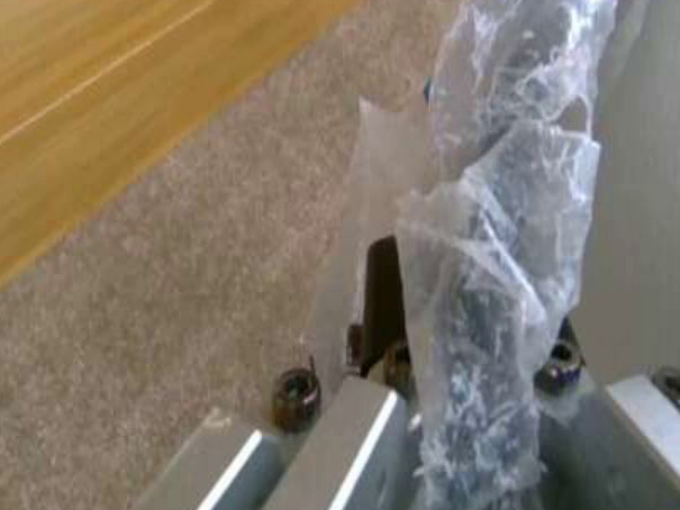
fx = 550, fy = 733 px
Input: Is the spot at pixel (132,376) nearer than 0.2m to the camera or not? Answer yes or no.
Output: no
Input: What distance is the spot at pixel (336,161) from the camera at? No need to be exact.
Output: around 0.43m
Input: Where along the depth axis is the spot at pixel (343,82), counting from the camera? No need to be exact.
Output: around 0.47m
Input: closer to camera: the spot at pixel (292,233) or the spot at pixel (7,32)?
Output: the spot at pixel (7,32)
Input: Give me the depth of the spot at pixel (123,306). No need to be exact.
Output: around 0.35m
